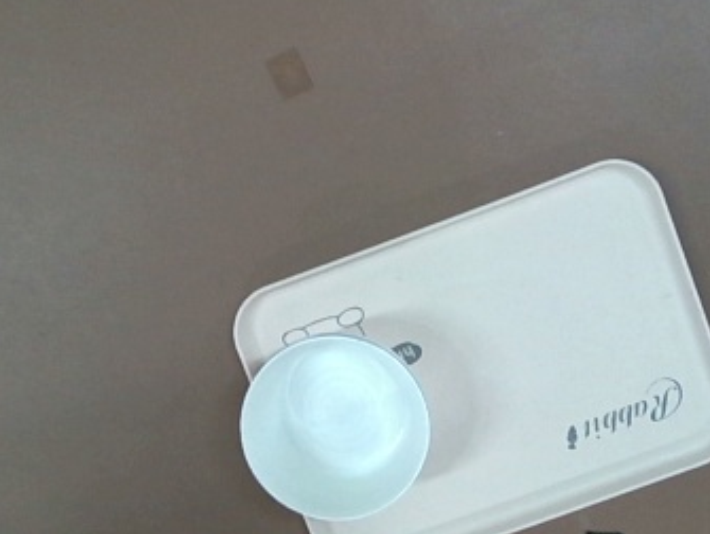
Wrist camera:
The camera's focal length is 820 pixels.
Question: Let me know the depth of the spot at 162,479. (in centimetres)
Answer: 59.2 cm.

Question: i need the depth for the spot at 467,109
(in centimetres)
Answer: 54.6 cm.

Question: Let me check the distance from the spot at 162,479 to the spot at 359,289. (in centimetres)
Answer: 19.6 cm.

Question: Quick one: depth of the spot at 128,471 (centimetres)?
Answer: 59.4 cm.

